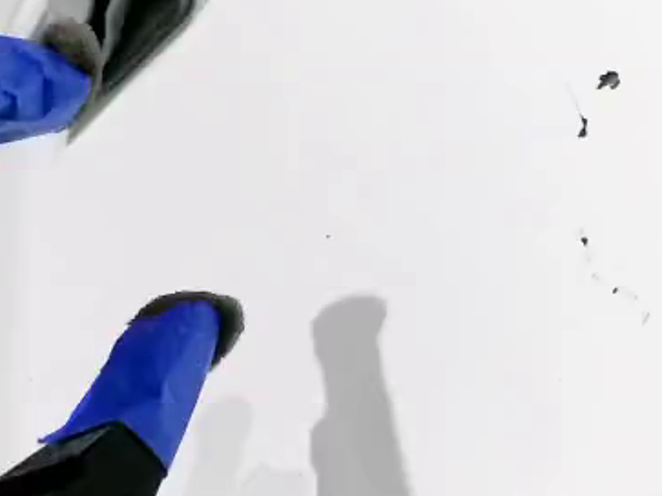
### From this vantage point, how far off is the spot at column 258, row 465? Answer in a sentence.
The distance from the camera to the spot at column 258, row 465 is 173 mm.

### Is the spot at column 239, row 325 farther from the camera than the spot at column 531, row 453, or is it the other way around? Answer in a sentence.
Out of the spot at column 239, row 325 and the spot at column 531, row 453, the one further from the camera is the spot at column 239, row 325.

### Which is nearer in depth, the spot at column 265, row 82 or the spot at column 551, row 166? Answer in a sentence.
The nearer to the camera, of the spot at column 265, row 82 and the spot at column 551, row 166, is the spot at column 551, row 166.

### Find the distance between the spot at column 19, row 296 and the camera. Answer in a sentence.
Measured from the camera, the spot at column 19, row 296 is 310 mm away.

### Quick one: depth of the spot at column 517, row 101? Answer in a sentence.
Looking through the camera, the spot at column 517, row 101 is about 152 mm away.

